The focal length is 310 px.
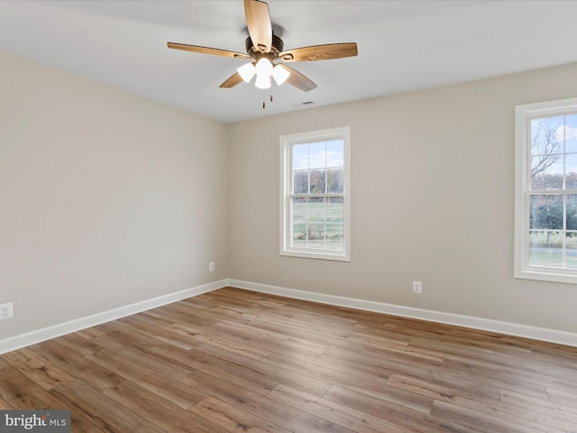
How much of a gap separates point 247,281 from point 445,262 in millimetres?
2824

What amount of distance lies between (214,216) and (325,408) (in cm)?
336

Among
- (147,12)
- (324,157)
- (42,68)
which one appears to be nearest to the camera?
(147,12)

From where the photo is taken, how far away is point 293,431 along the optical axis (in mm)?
1722

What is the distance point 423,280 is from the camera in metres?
3.48

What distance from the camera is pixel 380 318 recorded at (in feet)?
11.4

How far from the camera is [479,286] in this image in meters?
3.20

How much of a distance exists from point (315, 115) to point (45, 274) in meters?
3.52

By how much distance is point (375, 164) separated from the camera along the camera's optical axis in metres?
3.73

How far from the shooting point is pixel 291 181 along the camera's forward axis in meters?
4.50

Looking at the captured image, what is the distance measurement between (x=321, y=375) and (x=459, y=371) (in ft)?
3.52

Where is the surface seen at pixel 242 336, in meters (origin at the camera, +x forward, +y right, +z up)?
(3.02, -0.45, -1.18)

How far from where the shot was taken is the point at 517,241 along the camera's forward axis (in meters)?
3.01

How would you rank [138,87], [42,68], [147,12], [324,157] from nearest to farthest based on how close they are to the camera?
[147,12] → [42,68] → [138,87] → [324,157]

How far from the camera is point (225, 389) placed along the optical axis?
83.8 inches

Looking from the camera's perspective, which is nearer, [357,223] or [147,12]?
[147,12]

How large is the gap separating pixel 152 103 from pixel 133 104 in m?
0.26

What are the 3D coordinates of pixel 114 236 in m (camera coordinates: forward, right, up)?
(3.45, -1.96, -0.23)

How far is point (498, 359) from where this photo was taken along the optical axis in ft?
8.33

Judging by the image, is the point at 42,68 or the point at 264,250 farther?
the point at 264,250

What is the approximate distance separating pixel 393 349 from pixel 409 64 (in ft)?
8.58

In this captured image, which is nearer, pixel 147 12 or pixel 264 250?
pixel 147 12

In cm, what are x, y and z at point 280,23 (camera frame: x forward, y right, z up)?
(224, -6, 141)
